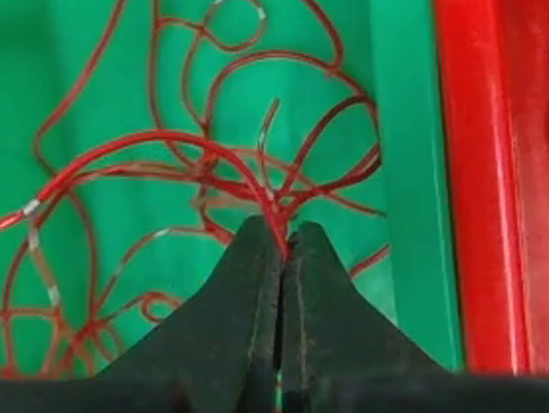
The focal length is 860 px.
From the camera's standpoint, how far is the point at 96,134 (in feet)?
0.777

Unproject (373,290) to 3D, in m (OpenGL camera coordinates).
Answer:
(0.026, -0.021, -0.225)

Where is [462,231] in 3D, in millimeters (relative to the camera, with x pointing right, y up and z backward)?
(31, -4, -142)

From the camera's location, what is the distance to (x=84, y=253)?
0.239m

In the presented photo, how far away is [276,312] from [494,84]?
5.7cm

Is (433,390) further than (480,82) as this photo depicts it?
No

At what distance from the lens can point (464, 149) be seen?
0.456 ft

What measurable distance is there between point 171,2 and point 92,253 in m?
0.072

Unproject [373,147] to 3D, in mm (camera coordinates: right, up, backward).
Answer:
(25, 15, -213)

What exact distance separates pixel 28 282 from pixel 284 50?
8.6 cm

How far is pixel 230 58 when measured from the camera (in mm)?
222

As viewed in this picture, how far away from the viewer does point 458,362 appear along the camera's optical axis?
14.5 centimetres

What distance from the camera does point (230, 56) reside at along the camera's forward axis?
0.729 ft

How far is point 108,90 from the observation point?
0.764ft

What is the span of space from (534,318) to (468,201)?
0.087 m

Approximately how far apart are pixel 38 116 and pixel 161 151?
0.033 m

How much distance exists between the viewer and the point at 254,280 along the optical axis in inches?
4.39

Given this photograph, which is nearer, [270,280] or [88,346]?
[270,280]

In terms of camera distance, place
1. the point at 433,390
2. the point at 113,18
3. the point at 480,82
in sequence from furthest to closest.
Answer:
the point at 113,18
the point at 480,82
the point at 433,390

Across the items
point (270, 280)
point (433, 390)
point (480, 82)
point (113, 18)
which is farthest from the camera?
point (113, 18)

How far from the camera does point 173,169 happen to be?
231mm

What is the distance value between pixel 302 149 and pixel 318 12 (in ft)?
0.115
